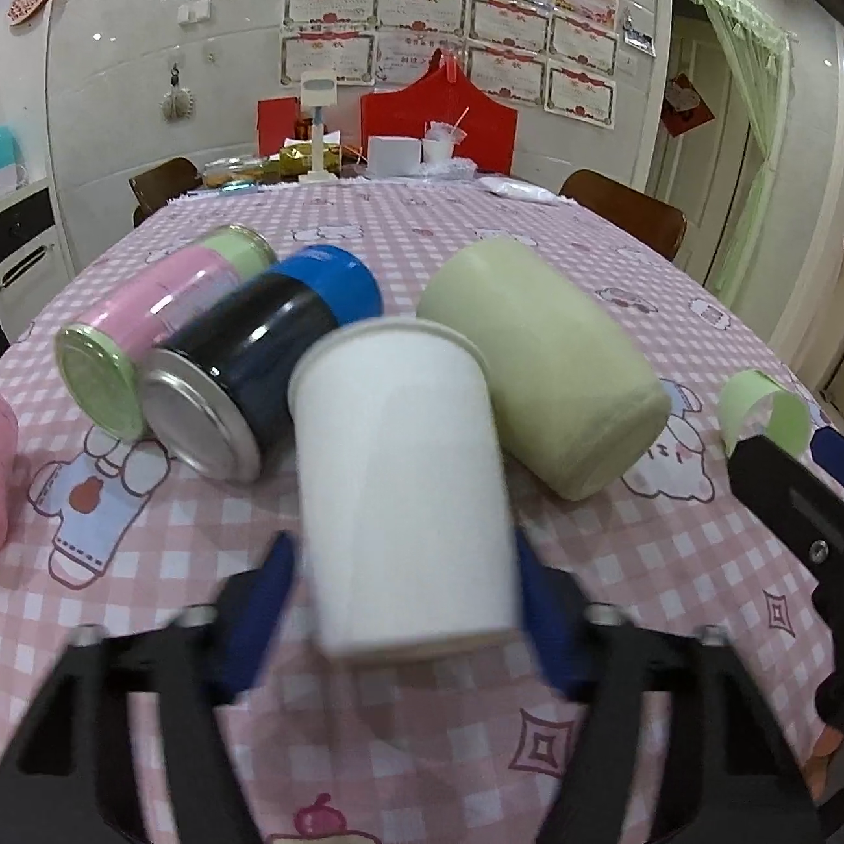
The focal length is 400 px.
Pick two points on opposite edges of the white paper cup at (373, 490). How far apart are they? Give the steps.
Real size ≈ 5.6 cm
Endpoints: (299, 498), (504, 478)
Apparent size = √((504 - 299)² + (498 - 478)²) = 206 px
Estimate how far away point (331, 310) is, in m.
0.152
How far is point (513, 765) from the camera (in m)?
0.087
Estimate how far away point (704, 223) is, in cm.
143.0
